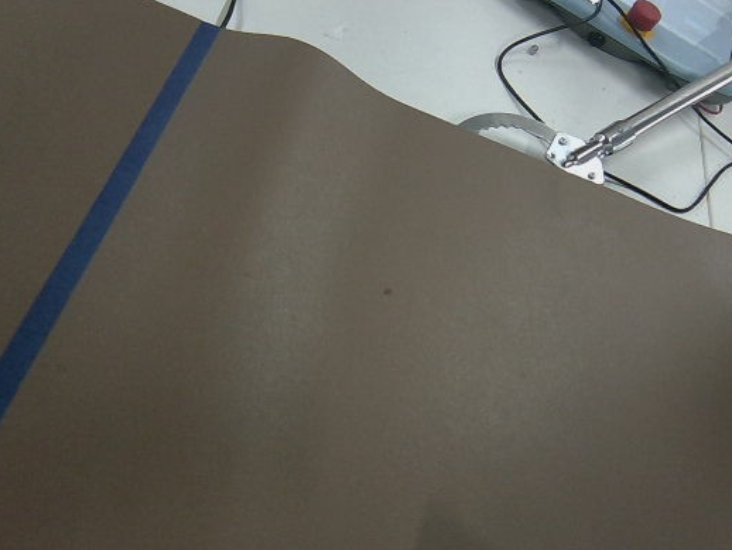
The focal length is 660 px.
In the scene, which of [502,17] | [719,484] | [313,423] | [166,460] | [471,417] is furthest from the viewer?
[502,17]

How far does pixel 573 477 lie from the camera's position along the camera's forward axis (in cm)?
27.2

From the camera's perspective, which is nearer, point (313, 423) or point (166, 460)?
point (166, 460)

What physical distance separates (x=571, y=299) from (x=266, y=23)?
0.33m

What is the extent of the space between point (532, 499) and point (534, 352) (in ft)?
0.22

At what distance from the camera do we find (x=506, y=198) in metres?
0.34

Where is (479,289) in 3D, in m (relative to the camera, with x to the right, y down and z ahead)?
(0.053, 0.007, 0.306)

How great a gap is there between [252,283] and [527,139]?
0.32m

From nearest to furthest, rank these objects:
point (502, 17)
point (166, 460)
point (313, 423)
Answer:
point (166, 460)
point (313, 423)
point (502, 17)

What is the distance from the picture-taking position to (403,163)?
331 millimetres

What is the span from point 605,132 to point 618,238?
0.20m

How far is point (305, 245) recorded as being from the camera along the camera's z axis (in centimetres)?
28.9

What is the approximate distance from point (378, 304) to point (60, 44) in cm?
18.6

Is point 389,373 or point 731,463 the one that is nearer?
point 389,373

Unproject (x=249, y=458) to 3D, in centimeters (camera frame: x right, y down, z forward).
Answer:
(-4.2, 6.6, 23.8)

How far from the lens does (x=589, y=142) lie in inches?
20.44

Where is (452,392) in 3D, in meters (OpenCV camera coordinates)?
(0.037, 0.049, 0.275)

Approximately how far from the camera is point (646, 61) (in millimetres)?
613

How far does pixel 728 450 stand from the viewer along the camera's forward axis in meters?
0.30

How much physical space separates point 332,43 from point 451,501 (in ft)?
1.27

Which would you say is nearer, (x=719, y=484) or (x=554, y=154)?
(x=719, y=484)

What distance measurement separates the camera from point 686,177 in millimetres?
571

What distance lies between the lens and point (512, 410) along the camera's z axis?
279 mm
